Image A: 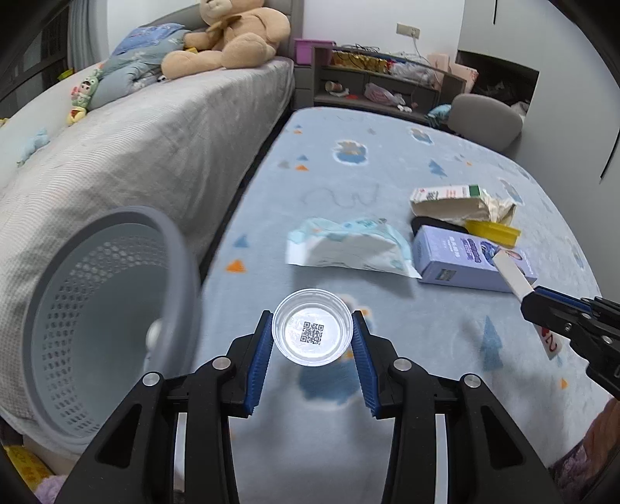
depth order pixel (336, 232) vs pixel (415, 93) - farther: pixel (415, 93)
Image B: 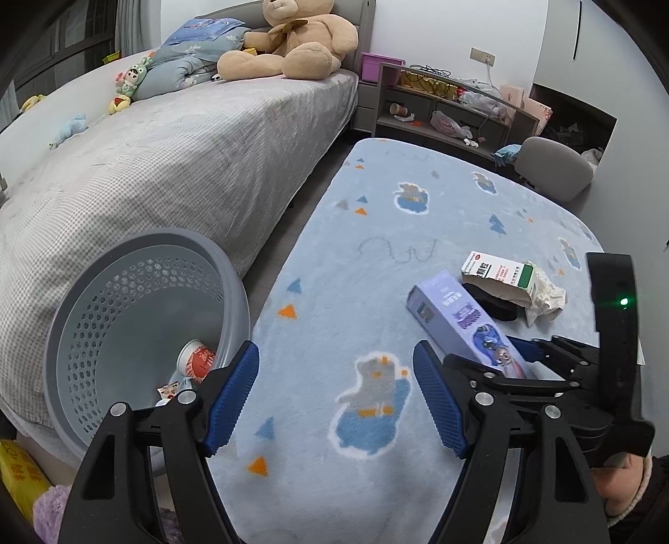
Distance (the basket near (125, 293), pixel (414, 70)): 142 cm
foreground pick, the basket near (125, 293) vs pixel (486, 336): pixel (486, 336)
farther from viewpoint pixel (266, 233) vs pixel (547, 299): pixel (266, 233)
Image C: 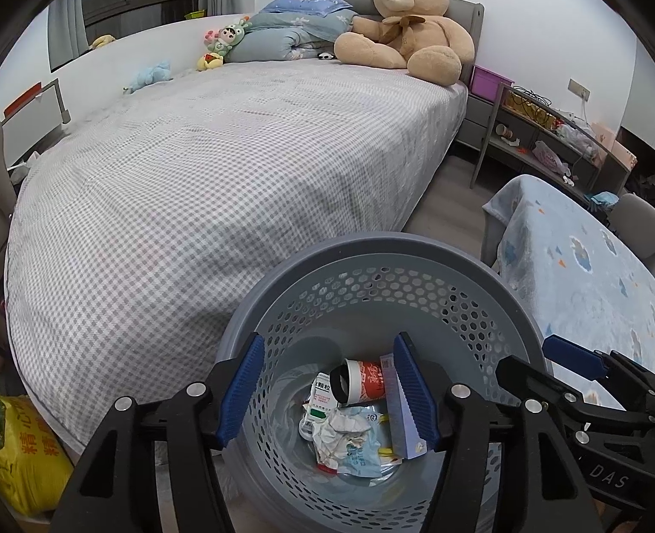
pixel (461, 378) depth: 26 cm
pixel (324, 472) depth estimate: 28 cm
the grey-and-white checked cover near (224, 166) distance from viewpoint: 22 cm
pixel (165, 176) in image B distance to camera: 32 cm
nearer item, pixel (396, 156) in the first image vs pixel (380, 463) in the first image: pixel (380, 463) in the first image
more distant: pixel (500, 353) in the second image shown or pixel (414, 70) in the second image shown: pixel (414, 70) in the second image shown
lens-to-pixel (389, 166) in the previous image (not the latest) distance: 42 cm
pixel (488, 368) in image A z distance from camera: 15 cm
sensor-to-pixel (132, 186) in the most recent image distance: 20 cm
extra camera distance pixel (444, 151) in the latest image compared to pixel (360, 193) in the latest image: 66 cm
